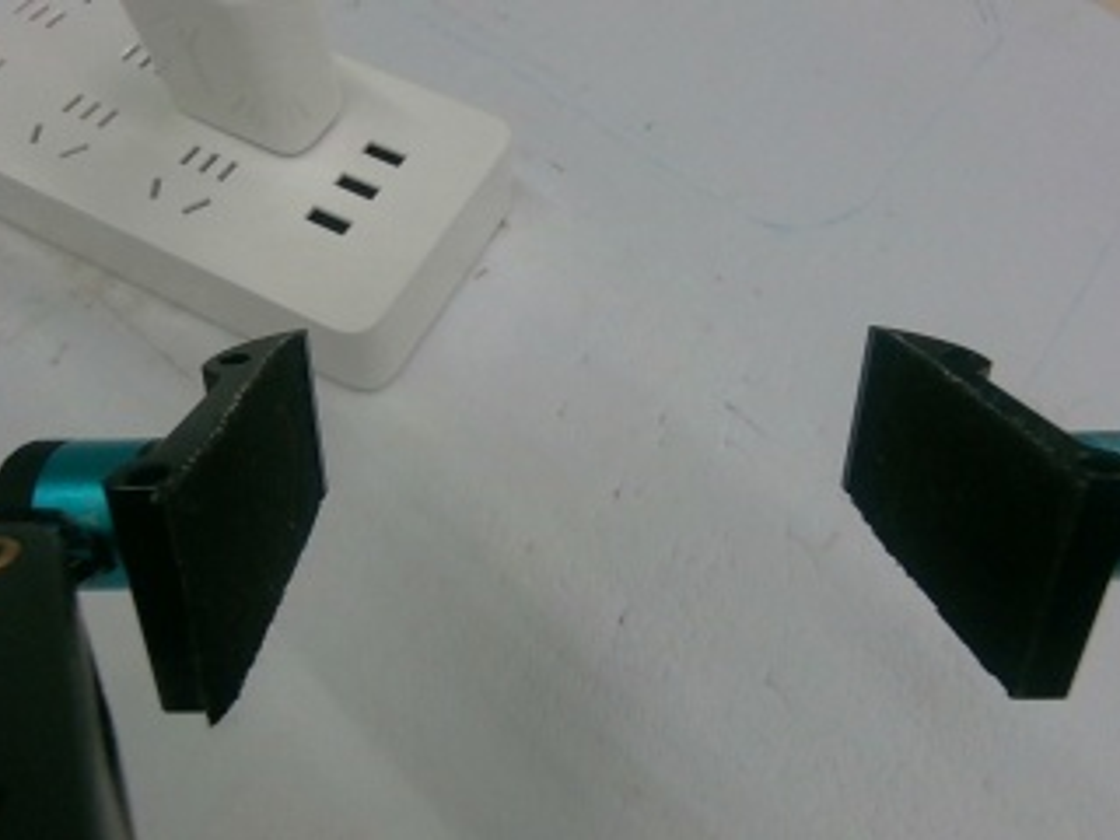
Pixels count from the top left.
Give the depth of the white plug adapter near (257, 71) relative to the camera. Estimated at 19.4 centimetres.
